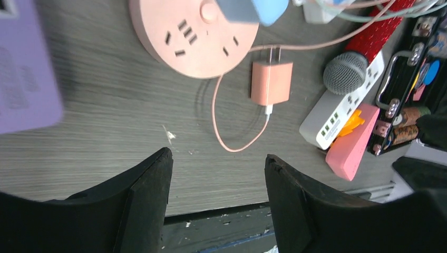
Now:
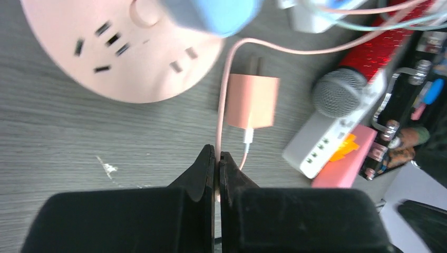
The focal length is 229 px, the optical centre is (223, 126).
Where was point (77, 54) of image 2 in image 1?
[166, 42]
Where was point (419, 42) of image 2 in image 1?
[414, 29]
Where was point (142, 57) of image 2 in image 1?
[204, 44]
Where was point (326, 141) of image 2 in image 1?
[336, 116]
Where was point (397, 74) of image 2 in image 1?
[396, 57]
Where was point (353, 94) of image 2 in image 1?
[357, 72]
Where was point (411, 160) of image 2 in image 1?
[416, 138]
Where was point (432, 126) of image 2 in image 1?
[433, 106]
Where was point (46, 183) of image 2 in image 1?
[129, 145]
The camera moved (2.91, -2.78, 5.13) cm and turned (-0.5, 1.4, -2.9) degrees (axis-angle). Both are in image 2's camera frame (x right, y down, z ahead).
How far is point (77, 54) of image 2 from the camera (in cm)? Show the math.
Same point in image 1: (166, 42)
Lens distortion: small
Corrected for the turn = (166, 42) rotated by (0.5, -1.4, 2.9) degrees = (164, 36)
Shift in x = 164 - 77 = 87 px
Pixels from centre = 164 - 223 = -59 px
Depth = (focal length * move right - pixels from centre * move ahead) / shift = (229 * 2.91 - (-59) * 5.13) / 87 = (666.39 - (-302.67)) / 87 = 969.06 / 87 = 11.1 cm
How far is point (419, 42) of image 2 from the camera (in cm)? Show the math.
Same point in image 1: (414, 29)
Lens distortion: small
Corrected for the turn = (414, 29) rotated by (0.5, -1.4, 2.9) degrees = (410, 38)
Shift in x = 410 - 419 = -9 px, too small to triangulate
Depth: about 33.7 cm
